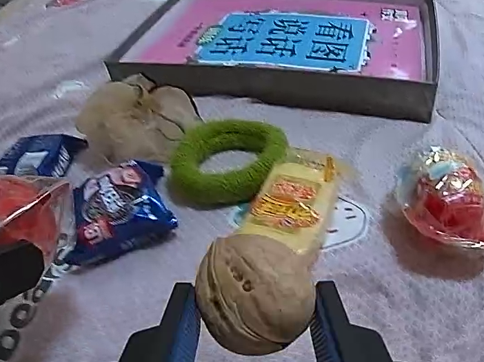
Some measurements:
Query: Distance of the walnut at (254, 290) from the lens? (Unit: cm) Round it.
Result: 10 cm
Query: Is the walnut at (254, 290)'s width under 1 cm?
Result: no
Query: I want to know how far the walnut at (254, 290) is from the yellow packet at (293, 206). (Unit: cm) Round it.
Result: 12 cm
Query: How far does the camera sit from the yellow packet? (Unit: cm) Round it.
Result: 22 cm
